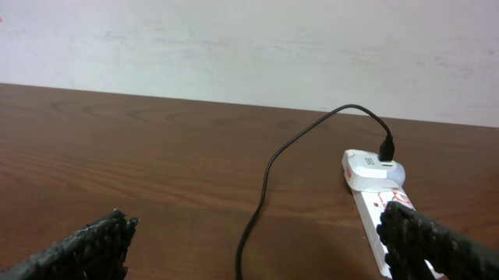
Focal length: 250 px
The lateral shift required before the jaws line up with the white adapter at (375, 177) is 0.158 meters to the right.
The remaining forward travel before the fingers are even with the white adapter at (375, 177) is 0.195 meters.
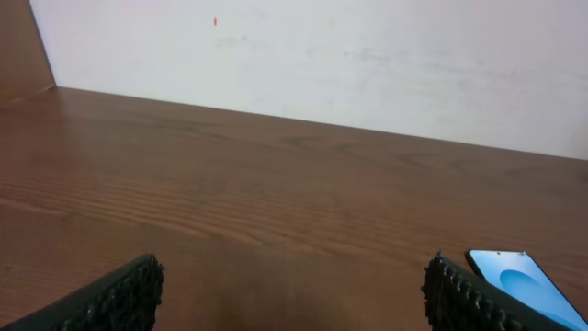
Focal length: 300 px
The lateral shift required before the jaws line up with the phone is 0.229 meters to the right.
The remaining forward travel before the fingers are even with the phone is 0.165 meters.
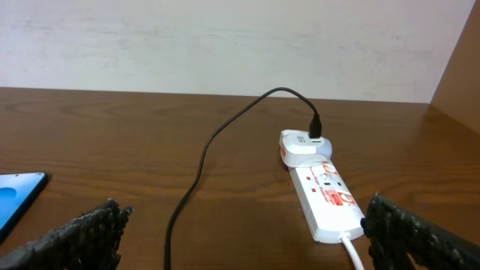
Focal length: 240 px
The lateral shift required before the jaws line up with the phone is 0.278 meters to the left.
The remaining forward travel before the fingers are even with the phone is 0.180 meters.
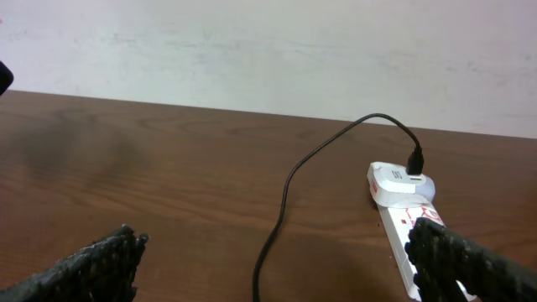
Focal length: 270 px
The lateral shift required before the jaws line up with the white adapter at (401, 191) is 0.156 meters to the right.
The remaining forward travel before the fingers are even with the white adapter at (401, 191) is 0.195 meters.
